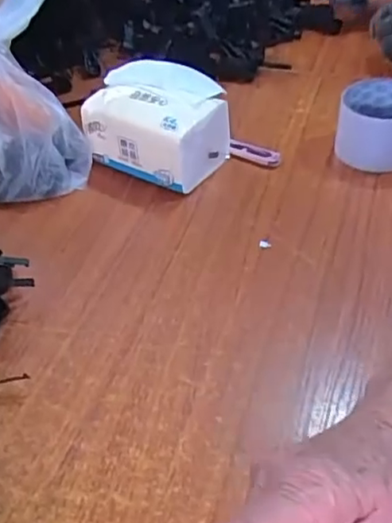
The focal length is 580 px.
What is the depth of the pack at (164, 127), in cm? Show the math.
Edges: (82, 126), (230, 126)
Actual span: about 15.7 cm
Apparent span = 230 - 82 = 148 px
Depth = focal length * actual span / apparent span = 580 * 15.7 / 148 = 61.5 cm
